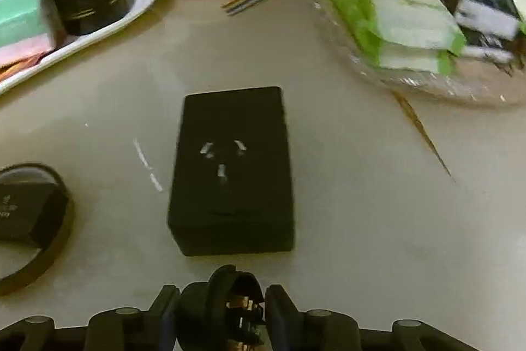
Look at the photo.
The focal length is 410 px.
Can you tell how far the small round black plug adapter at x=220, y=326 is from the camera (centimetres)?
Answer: The z-distance from the camera to the small round black plug adapter at x=220, y=326 is 11.8 cm.
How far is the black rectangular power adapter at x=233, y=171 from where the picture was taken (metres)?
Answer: Looking through the camera, the black rectangular power adapter at x=233, y=171 is about 0.177 m away.
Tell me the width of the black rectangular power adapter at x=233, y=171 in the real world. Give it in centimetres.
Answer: The black rectangular power adapter at x=233, y=171 is roughly 5.3 cm across.
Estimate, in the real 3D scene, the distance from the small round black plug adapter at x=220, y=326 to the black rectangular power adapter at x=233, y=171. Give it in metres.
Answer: The straight-line distance between the small round black plug adapter at x=220, y=326 and the black rectangular power adapter at x=233, y=171 is 0.078 m.
